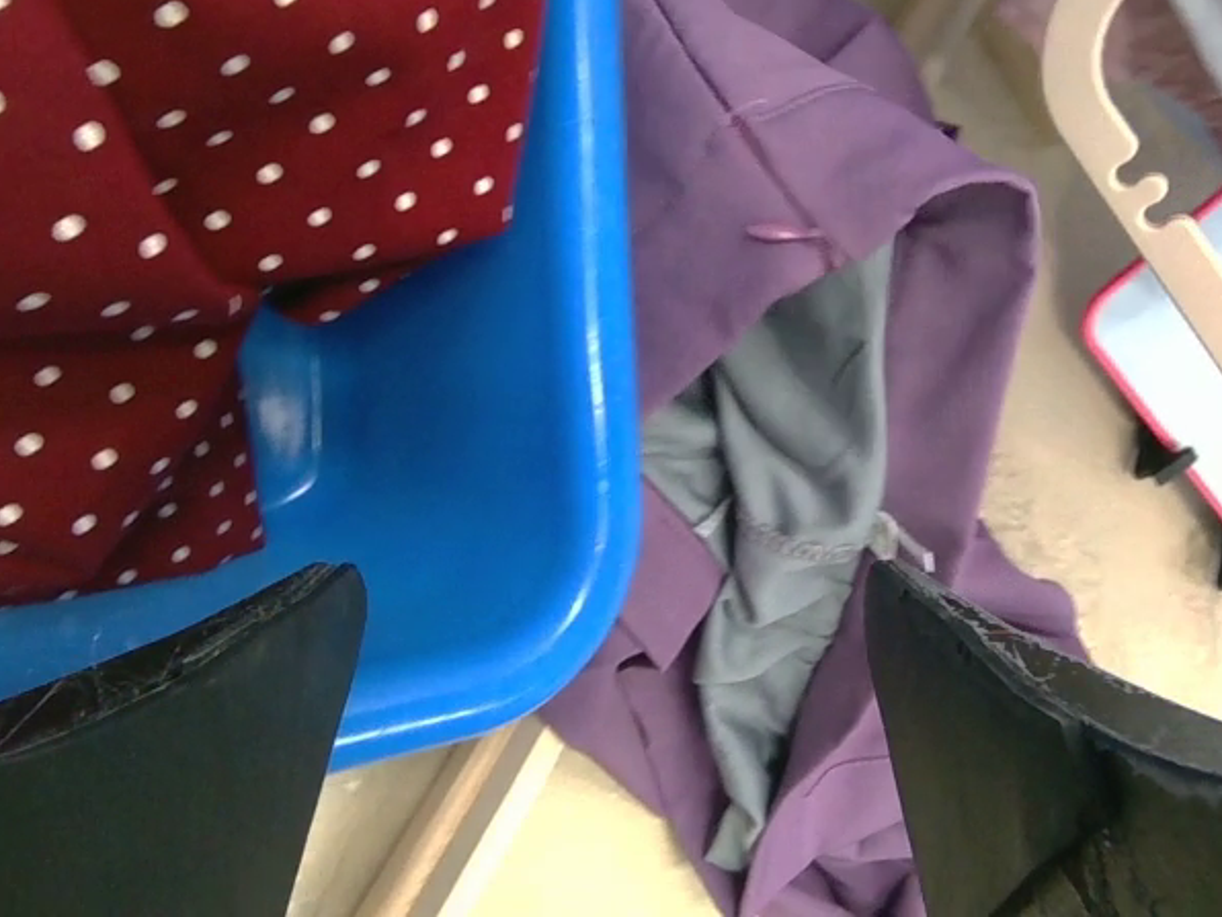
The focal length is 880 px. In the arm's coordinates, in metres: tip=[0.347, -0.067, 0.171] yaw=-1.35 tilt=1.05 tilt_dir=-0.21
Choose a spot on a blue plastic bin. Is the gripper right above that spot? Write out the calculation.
Blue plastic bin: pixel (575, 343)
Spot straight below the gripper: (443, 558)
Gap right in the image ≈ 0.013 m
Gap up in the image ≈ 0.046 m
Image right, in the arm's axes = (cos(yaw), sin(yaw)) = (cos(-1.35), sin(-1.35)) = (0.219, -0.976)
Image up, in the arm's axes = (-sin(yaw), cos(yaw)) = (0.976, 0.219)
Move = gap right × image right + gap up × image up = 0.013 × (0.219, -0.976) + 0.046 × (0.976, 0.219) = (0.048, -0.003) m
Goal = tip + move = (0.347, -0.067) + (0.048, -0.003) = (0.395, -0.070) m
Distance to move = √(0.048² + (-0.003)²) = 0.048 m
Lined up (within 0.02 m)? 0.048 ≥ 0.02, so no
